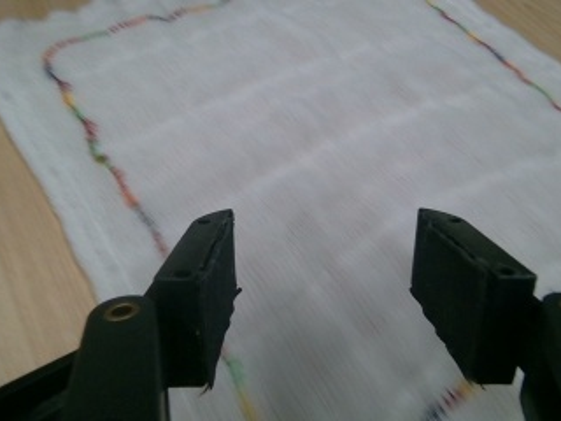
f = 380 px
The estimated distance from the cloth at column 316, row 132 to the surface at column 58, row 339 is 5.2 in.
Comparing the cloth at column 316, row 132 and the surface at column 335, row 251, the smaller distance from the camera belongs to the surface at column 335, row 251.
Seen from the camera, the surface at column 58, row 339 lies at a depth of 5.0 in.
In the comparison between the surface at column 449, row 83 and the surface at column 51, row 232, the closer to the camera is the surface at column 51, row 232.
Comparing how far the surface at column 181, row 188 and the surface at column 344, row 341 are from the camera, the nearer is the surface at column 344, row 341.
